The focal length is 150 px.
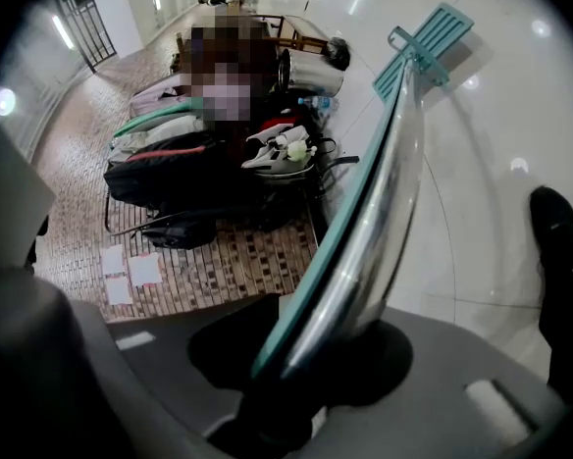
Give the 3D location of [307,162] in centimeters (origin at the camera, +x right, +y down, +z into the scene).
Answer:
(11.1, -36.2, 74.7)

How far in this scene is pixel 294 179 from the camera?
2.592ft

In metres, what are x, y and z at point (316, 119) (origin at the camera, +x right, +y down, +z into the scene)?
(0.199, -0.771, 0.871)

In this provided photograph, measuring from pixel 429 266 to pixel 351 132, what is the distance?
2.179 feet

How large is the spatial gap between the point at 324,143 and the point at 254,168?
16.70 inches

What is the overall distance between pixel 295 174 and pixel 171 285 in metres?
1.086

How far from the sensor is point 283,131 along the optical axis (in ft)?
2.219

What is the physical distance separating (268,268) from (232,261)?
9.58 inches

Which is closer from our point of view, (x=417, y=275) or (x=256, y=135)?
(x=417, y=275)

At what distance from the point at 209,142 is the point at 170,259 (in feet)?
2.660

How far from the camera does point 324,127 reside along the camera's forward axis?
0.806 m

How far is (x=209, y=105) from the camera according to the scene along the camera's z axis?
781 millimetres

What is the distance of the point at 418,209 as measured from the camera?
381 mm

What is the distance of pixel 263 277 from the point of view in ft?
3.158

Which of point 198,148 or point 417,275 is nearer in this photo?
point 417,275

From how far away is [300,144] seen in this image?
0.634m

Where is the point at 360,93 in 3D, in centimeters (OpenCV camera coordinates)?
(31.6, -59.7, 45.8)

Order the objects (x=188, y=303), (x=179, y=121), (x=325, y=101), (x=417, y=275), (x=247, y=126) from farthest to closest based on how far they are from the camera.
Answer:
(x=247, y=126) → (x=188, y=303) → (x=325, y=101) → (x=179, y=121) → (x=417, y=275)

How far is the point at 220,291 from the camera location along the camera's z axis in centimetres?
90.6

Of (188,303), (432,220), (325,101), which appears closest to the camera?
(432,220)

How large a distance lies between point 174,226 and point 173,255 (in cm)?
39.1

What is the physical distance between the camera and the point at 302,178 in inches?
31.19

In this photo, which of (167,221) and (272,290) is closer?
(167,221)
